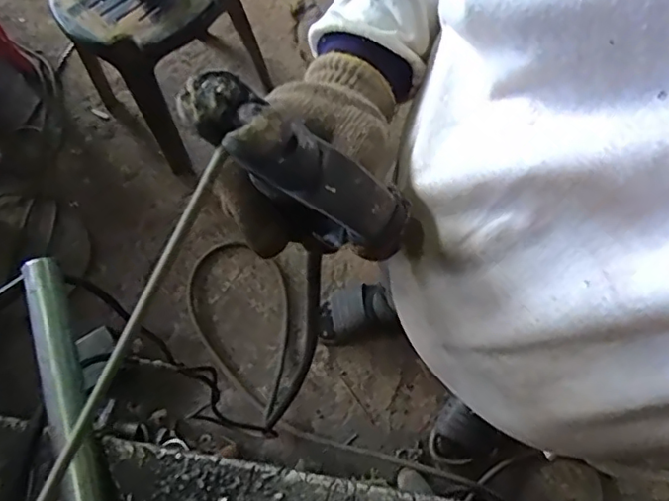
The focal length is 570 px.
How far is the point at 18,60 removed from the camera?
142.3cm

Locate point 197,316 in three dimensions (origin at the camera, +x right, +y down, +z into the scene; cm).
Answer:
(-30.1, 14.2, 128.4)

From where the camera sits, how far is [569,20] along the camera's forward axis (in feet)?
0.634

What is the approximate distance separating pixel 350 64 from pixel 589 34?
0.598ft

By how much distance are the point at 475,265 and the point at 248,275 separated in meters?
1.067

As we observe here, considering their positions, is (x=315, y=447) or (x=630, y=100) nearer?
(x=630, y=100)

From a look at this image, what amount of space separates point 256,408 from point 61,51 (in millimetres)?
1053

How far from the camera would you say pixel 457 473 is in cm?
117.1

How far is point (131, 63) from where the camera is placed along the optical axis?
1.158 m

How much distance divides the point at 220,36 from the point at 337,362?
0.869 m

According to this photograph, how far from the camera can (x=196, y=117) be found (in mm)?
182

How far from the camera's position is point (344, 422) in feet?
4.043

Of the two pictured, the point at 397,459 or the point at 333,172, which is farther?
the point at 397,459

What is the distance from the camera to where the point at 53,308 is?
373mm

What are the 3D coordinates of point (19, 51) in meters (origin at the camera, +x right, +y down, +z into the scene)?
(-0.806, -0.511, 1.440)

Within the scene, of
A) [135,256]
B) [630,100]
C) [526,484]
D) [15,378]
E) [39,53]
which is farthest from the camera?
[39,53]

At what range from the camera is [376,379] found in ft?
4.110

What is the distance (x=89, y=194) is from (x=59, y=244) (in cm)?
13.4

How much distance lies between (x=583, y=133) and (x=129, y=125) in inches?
55.34

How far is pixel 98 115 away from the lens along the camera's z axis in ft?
4.680

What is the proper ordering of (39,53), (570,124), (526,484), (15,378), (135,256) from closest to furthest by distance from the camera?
(570,124)
(15,378)
(526,484)
(135,256)
(39,53)

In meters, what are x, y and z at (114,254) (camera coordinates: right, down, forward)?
(-0.499, 0.005, 1.315)
